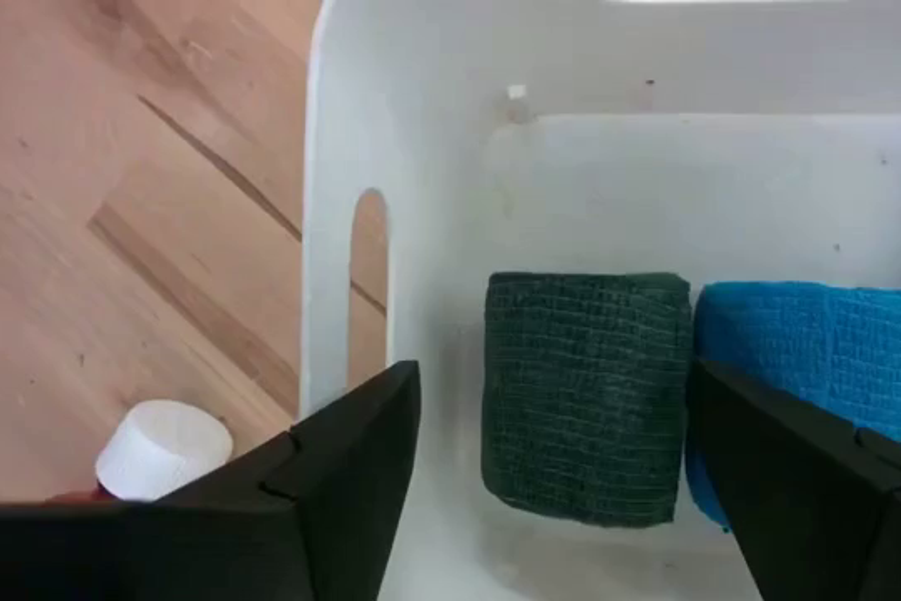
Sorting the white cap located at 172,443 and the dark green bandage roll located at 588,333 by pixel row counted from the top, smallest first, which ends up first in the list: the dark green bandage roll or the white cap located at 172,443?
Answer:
the dark green bandage roll
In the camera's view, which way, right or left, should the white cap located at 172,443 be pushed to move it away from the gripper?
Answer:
left
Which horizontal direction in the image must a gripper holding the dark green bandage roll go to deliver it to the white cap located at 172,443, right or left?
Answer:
left
